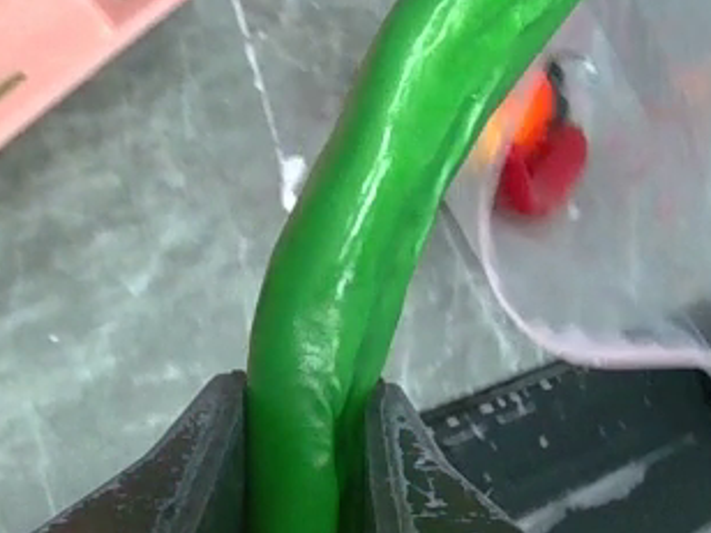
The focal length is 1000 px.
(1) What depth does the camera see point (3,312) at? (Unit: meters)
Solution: About 0.392 m
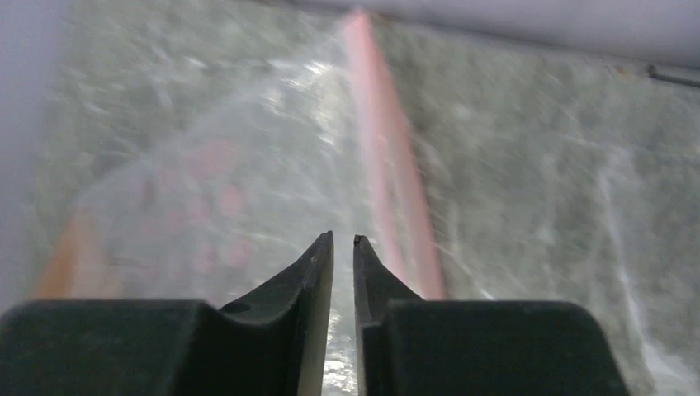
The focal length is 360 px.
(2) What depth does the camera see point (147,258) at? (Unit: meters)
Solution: About 0.340 m
